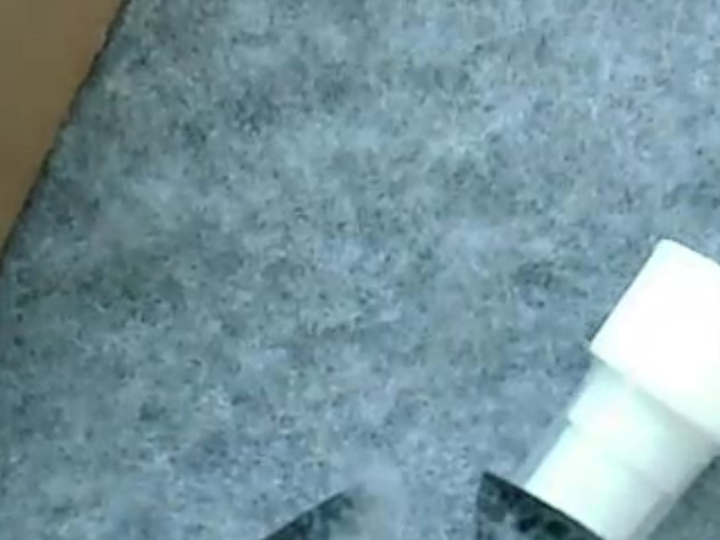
which one closer to camera, the point at (648, 511) or the point at (330, 39)? Return JSON.
Answer: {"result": "point at (648, 511)"}
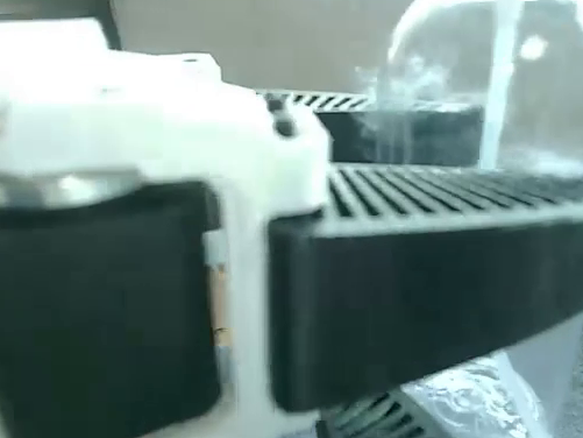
which one closer to camera, the point at (517, 262) or the point at (148, 11)? Return JSON.
Answer: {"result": "point at (517, 262)"}
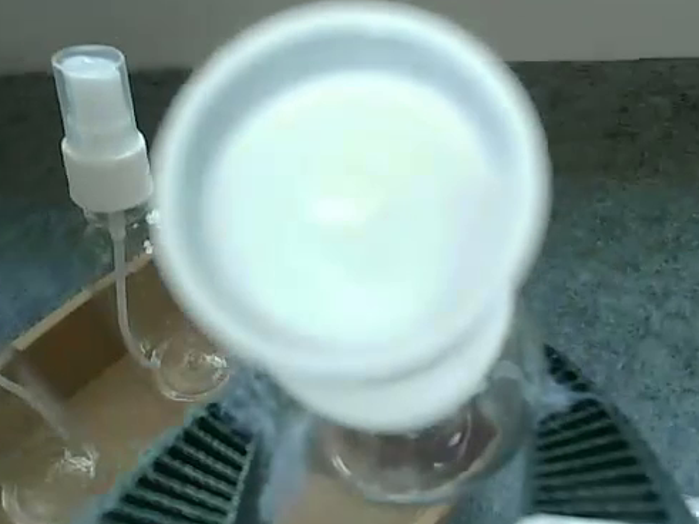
which one closer to camera, the point at (127, 323) or the point at (647, 16)? Return JSON.
Answer: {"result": "point at (127, 323)"}
